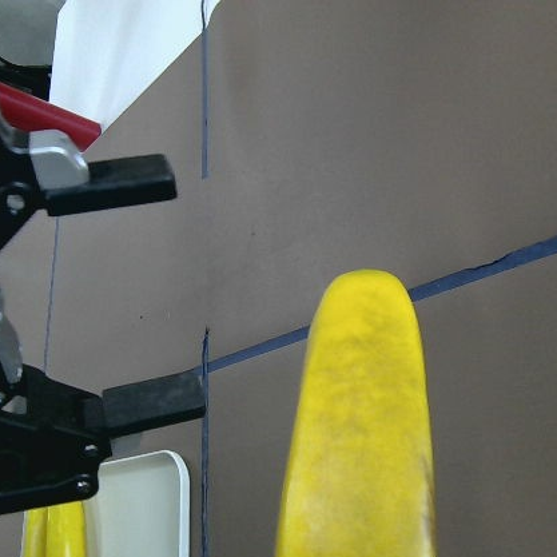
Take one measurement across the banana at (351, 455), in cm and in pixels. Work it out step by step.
Physical size ≈ 3.0 cm
Edge pixels: (290, 455), (432, 455)
Size in pixels = 432 − 290 = 142 px
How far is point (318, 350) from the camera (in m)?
0.15
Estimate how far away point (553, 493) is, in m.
0.32
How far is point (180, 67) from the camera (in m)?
0.73
